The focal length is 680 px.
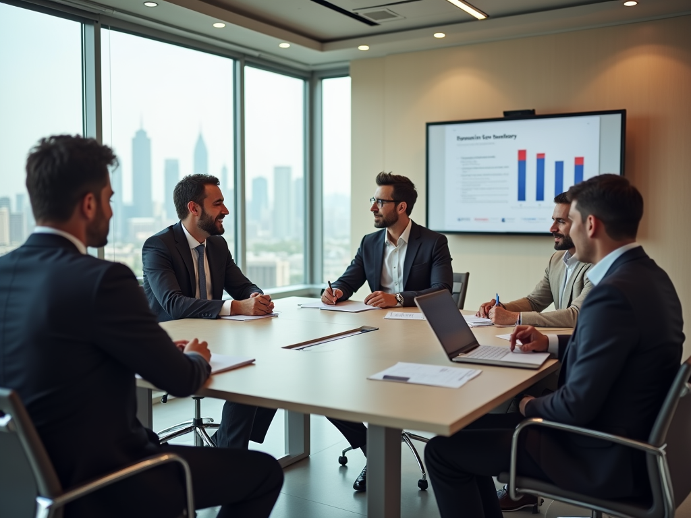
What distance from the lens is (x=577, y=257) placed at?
2365 millimetres

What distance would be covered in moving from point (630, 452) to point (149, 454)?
1.38 m

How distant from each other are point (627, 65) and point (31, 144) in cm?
445

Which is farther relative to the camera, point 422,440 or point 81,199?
point 422,440

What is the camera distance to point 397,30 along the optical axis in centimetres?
595

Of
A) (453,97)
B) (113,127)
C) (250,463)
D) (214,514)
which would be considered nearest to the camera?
(250,463)

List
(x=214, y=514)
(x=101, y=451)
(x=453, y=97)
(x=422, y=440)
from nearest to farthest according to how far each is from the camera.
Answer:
(x=101, y=451)
(x=214, y=514)
(x=422, y=440)
(x=453, y=97)

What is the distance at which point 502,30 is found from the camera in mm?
5598

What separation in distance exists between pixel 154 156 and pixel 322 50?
6.34 feet

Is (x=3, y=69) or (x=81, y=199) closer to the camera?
(x=81, y=199)

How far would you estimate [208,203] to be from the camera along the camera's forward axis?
3869 millimetres

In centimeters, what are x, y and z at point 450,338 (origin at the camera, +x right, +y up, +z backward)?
(39, -29, -253)

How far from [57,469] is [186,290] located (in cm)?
209

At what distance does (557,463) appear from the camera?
2.07 m

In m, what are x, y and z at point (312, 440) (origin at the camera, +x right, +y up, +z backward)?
(-0.21, -1.12, -4.22)

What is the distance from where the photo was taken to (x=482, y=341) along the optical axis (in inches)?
113

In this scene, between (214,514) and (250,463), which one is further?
(214,514)

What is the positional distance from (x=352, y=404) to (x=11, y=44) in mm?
3800

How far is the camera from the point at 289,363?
2439 millimetres

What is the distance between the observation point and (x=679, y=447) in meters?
2.07

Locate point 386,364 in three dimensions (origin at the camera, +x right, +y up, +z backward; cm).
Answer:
(14, -37, -242)

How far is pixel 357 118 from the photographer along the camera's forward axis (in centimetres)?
673

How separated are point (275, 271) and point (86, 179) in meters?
5.21
